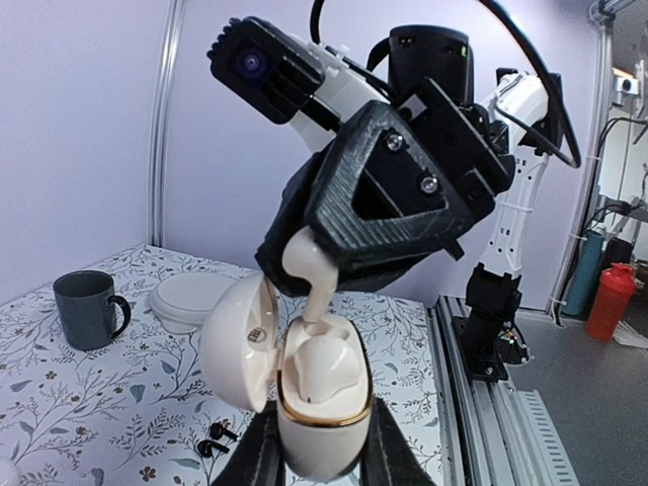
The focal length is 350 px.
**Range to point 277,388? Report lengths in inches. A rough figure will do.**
3 inches

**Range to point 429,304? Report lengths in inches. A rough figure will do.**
30 inches

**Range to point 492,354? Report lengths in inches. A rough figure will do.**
19 inches

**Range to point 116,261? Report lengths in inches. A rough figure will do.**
27 inches

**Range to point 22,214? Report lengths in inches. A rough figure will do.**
18 inches

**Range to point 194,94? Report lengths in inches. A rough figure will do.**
30 inches

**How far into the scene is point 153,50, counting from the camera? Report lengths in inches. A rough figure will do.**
27 inches

